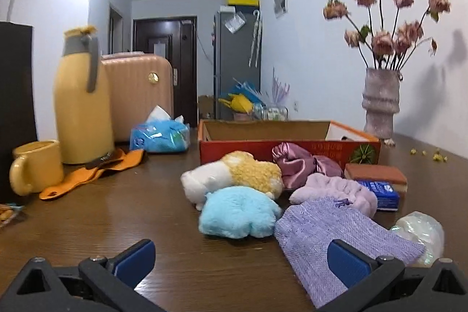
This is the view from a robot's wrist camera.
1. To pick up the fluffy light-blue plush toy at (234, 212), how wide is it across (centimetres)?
8.2
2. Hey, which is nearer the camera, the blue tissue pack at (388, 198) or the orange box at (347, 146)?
blue tissue pack
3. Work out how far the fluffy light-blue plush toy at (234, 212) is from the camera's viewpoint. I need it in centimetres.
28.6
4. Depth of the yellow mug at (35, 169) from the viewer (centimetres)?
37.1
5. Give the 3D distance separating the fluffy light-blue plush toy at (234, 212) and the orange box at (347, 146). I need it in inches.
10.5
